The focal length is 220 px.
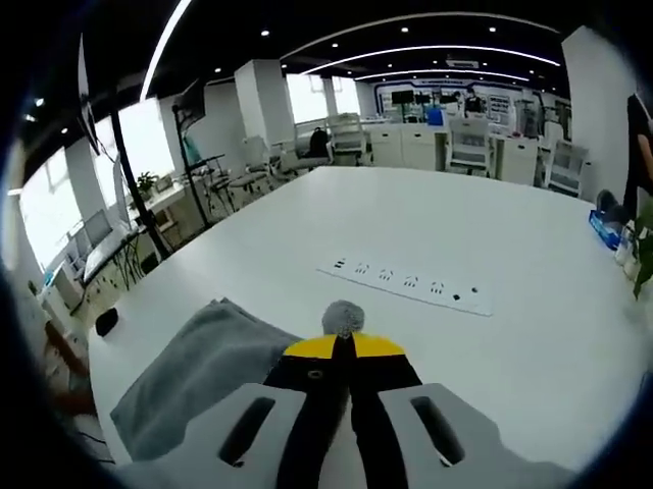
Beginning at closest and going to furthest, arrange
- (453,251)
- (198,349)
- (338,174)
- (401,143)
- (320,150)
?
(198,349), (453,251), (338,174), (401,143), (320,150)

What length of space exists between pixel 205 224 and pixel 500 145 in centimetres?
309.1

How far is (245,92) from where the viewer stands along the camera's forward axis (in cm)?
339.3

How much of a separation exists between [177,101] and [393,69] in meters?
6.45

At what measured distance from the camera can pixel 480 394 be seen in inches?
5.61

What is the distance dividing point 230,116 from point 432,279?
5175mm

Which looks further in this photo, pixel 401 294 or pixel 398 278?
pixel 398 278

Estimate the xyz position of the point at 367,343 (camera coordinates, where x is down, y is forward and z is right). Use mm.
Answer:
(54, 99, 15)

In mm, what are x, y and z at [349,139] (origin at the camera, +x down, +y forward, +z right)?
(-1261, 2560, 155)

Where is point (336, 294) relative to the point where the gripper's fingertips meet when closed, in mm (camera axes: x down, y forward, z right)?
(30, 186, -13)

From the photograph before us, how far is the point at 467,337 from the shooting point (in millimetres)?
208

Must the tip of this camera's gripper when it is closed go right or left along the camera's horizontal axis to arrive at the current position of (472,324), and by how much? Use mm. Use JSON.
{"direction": "right", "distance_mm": 163}

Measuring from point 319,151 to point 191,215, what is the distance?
6.330 ft

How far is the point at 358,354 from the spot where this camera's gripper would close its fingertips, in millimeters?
37

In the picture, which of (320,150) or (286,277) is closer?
(286,277)

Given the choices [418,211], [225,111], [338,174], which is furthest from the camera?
[225,111]

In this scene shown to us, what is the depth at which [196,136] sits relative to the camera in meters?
3.40

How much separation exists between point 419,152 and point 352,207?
2.07 m

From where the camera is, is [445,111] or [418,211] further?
[445,111]

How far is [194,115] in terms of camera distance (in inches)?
48.13

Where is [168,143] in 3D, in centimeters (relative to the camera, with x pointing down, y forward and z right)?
(-186.8, 298.1, -333.0)

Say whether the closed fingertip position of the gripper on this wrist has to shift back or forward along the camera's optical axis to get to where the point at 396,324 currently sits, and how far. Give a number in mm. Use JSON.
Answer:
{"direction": "forward", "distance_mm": 124}

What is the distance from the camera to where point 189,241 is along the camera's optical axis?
235.1 cm

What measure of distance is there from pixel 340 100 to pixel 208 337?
23.189 feet

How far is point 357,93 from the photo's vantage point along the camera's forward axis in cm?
591.9

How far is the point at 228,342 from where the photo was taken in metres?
0.25

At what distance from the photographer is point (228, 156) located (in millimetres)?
4069
